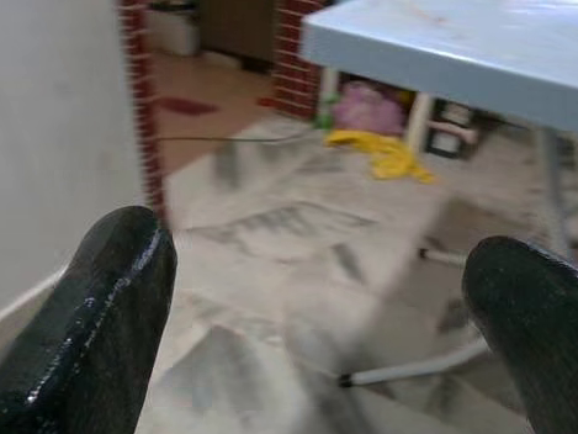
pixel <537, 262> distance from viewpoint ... 8.4 centimeters.
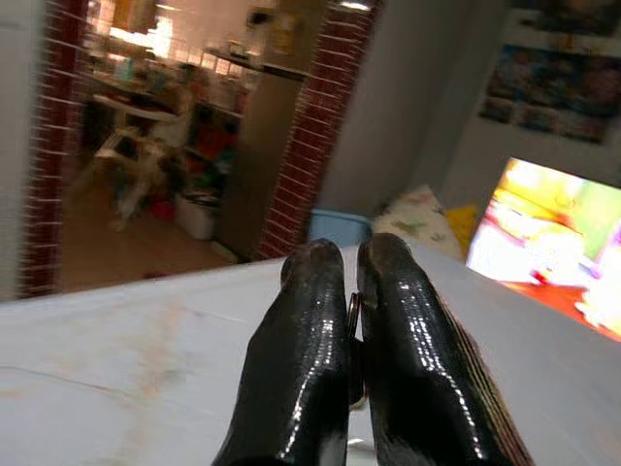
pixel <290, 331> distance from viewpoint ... 6.4 centimeters.
